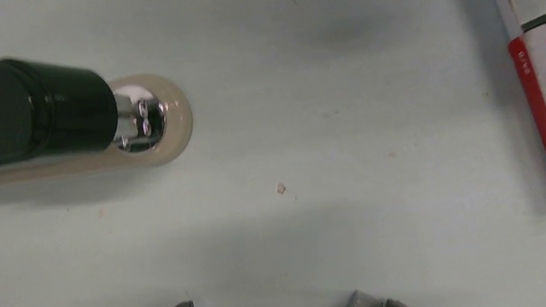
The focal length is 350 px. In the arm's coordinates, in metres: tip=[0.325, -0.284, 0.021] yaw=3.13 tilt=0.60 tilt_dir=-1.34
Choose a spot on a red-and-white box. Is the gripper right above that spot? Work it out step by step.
Red-and-white box: at (542, 31)
Spot straight below the gripper: (292, 230)
Offset right in the picture: about 0.085 m
Offset up in the picture: about 0.079 m
Picture right, in the arm's axes = (cos(yaw), sin(yaw)) = (cos(3.13), sin(3.13)) = (-1.000, 0.012)
Picture up, in the arm's axes = (-sin(yaw), cos(yaw)) = (-0.012, -1.000)
Move = offset right * picture right + offset up * picture up = 0.085 * (-1.000, 0.012) + 0.079 * (-0.012, -1.000) = (-0.086, -0.078) m
Goal = tip + move = (0.325, -0.284) + (-0.086, -0.078) = (0.239, -0.362) m
Distance to move = sqrt((-0.086)^2 + (-0.078)^2) = 0.116 m
Lined up (within 0.02 m)? 0.116 >= 0.02, so no
